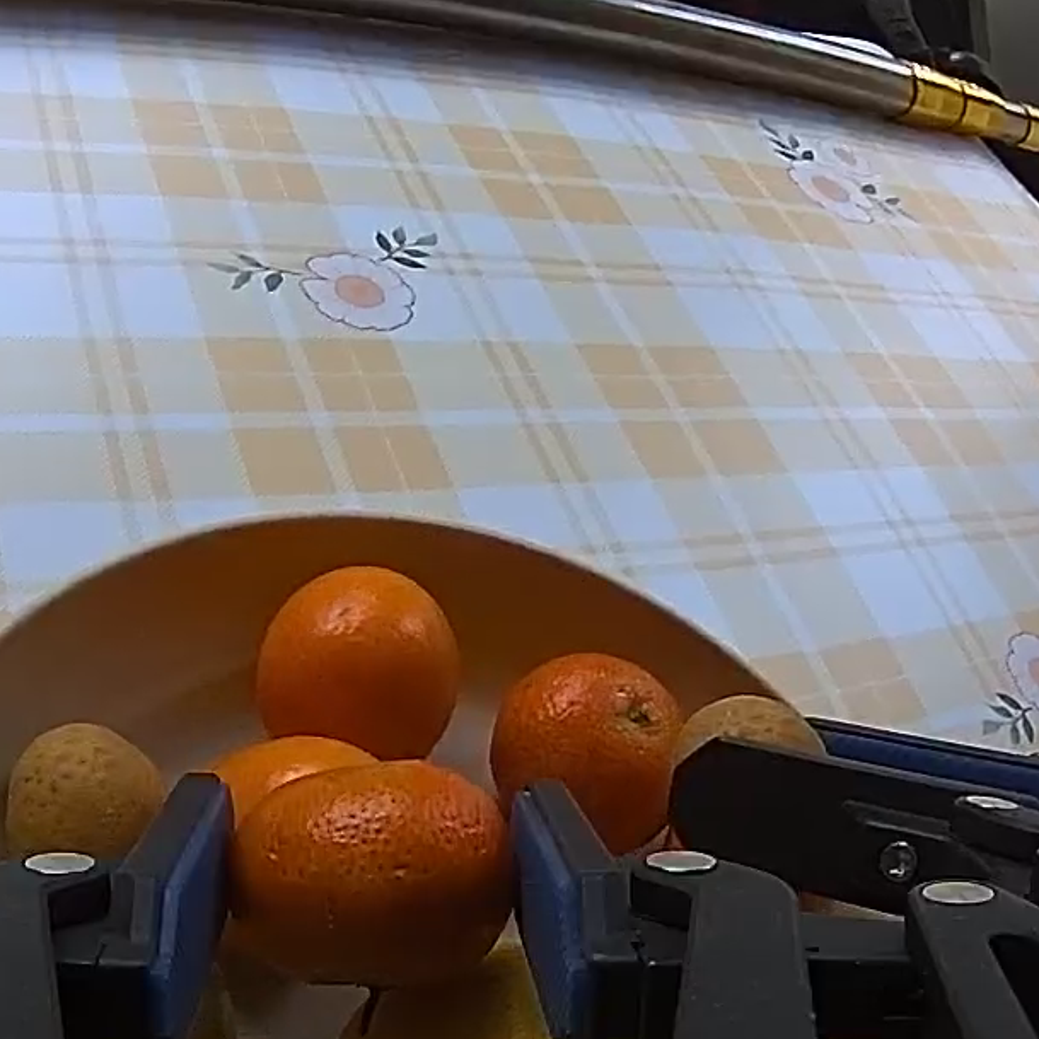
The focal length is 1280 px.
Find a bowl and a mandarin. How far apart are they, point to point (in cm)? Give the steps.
Bowl: pixel (147, 649), depth ≈ 21.5 cm
Mandarin: pixel (355, 657), depth ≈ 20.5 cm
Gap in the image plane ≈ 3.6 cm
Depth gap = 21.5 − 20.5 = 1.0 cm
Total distance = √(gap in the image plane² + depth gap²) = √(3.6² + 1.0²) = 3.7 cm
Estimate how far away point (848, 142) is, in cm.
50.4
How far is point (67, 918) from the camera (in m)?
0.10
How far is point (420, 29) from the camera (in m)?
0.44
